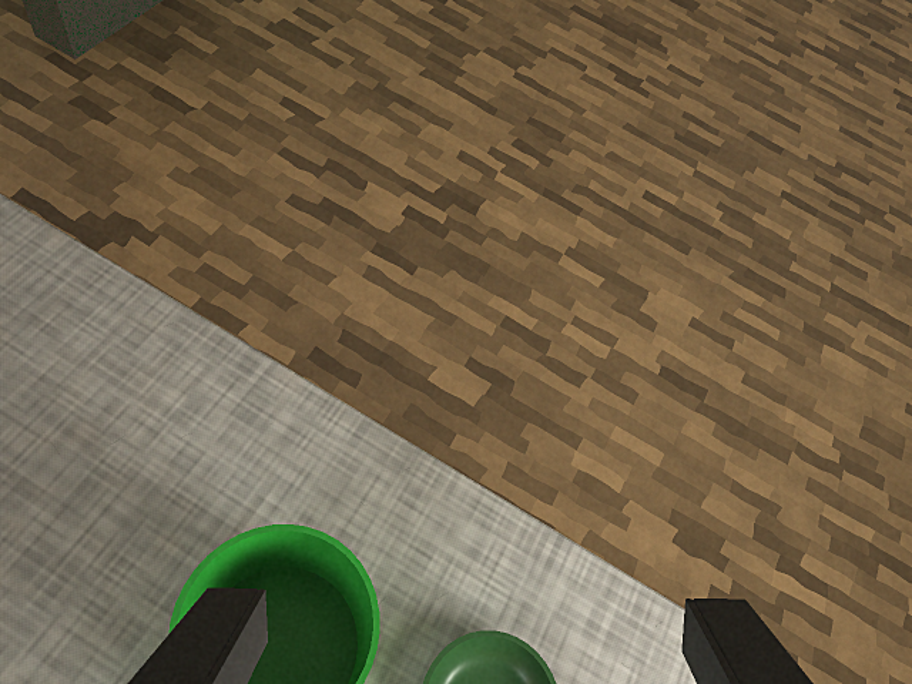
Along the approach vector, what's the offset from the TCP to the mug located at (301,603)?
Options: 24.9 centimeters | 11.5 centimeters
24.9 centimeters
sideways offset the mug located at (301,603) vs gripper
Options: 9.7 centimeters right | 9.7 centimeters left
9.7 centimeters left
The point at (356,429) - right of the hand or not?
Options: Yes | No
No
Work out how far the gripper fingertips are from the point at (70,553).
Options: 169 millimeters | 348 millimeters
348 millimeters
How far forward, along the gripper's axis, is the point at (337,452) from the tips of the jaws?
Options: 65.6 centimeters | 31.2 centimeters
31.2 centimeters
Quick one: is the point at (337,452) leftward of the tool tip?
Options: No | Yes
Yes
